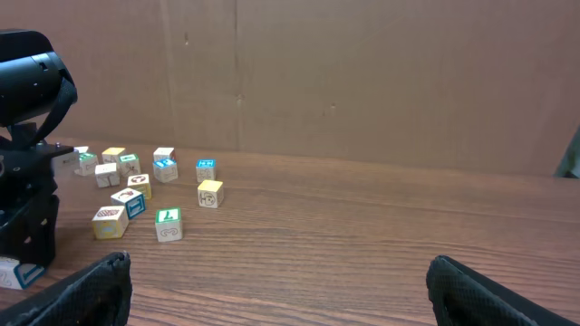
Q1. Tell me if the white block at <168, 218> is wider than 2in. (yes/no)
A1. no

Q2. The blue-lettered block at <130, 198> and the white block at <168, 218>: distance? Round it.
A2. 3in

